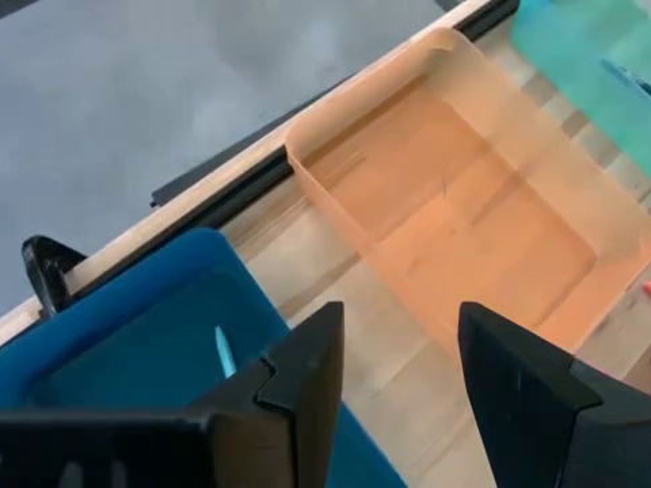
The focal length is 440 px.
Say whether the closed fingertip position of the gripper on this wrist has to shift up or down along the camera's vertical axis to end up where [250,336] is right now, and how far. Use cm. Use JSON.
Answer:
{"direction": "down", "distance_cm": 5.3}

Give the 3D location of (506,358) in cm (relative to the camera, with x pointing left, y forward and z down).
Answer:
(-3.3, 7.6, 2.1)

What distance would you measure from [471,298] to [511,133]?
0.157 metres

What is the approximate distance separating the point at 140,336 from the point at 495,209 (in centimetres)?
31.6

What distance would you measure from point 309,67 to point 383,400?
129.9 centimetres

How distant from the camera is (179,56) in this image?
143.1cm

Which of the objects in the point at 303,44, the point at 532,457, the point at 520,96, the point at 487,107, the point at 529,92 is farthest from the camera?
the point at 303,44

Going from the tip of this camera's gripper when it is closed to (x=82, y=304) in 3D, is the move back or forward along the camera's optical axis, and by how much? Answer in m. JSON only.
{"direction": "forward", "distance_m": 0.181}

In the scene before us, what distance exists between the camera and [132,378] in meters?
0.339

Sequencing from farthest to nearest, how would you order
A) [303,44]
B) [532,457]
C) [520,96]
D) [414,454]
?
1. [303,44]
2. [520,96]
3. [414,454]
4. [532,457]

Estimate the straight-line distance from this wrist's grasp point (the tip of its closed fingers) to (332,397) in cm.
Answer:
3.2

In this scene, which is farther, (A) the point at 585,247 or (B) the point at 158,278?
(A) the point at 585,247

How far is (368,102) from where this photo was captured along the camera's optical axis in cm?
38.6

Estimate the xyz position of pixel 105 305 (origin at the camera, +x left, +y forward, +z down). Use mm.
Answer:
(147, 309, 42)

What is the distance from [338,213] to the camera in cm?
33.3

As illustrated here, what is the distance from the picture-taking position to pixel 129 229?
0.372 meters

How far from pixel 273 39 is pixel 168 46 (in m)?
0.327

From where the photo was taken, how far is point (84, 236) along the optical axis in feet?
4.145

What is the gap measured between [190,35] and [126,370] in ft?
4.522

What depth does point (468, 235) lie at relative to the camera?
1.249 ft

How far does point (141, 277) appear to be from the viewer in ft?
1.017

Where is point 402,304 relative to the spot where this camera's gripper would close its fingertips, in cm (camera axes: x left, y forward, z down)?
(-4.3, 25.4, 3.0)

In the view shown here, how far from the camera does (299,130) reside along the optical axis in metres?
0.347

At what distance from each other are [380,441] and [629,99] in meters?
0.370

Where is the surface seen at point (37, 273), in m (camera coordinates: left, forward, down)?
(0.201, 0.326, 0.021)

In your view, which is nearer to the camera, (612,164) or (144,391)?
(144,391)

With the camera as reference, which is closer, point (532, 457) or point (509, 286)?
point (532, 457)
